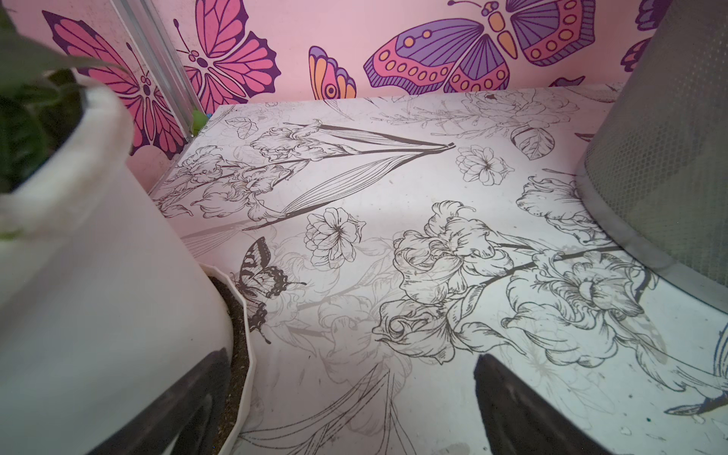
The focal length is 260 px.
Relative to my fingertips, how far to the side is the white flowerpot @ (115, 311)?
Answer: Roughly 3.0 inches to the left.
